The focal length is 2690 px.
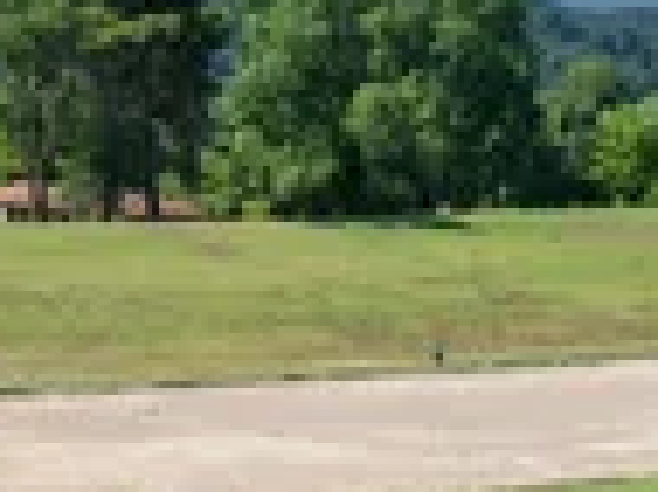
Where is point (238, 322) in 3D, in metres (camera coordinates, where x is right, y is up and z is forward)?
(-2.38, -2.00, 70.64)

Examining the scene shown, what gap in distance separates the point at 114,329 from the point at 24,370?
5595 millimetres

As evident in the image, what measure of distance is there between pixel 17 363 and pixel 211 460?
18409 mm

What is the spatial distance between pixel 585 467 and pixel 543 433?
20.1ft

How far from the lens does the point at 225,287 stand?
76.2 metres

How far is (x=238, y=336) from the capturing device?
68894 millimetres

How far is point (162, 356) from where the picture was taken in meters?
65.4

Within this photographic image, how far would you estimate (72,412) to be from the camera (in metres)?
55.6

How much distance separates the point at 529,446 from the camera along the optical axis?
4842 cm

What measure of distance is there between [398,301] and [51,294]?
393 inches

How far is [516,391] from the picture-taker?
59.9 meters

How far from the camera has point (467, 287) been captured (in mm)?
79137

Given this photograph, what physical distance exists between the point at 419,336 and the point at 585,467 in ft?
88.3

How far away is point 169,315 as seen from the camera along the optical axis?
2787 inches

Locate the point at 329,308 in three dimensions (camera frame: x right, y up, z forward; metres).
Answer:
(-0.02, -1.71, 73.96)

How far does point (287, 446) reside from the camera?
48582mm

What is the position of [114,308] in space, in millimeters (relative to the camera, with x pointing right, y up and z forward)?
(-5691, -1649, 70992)
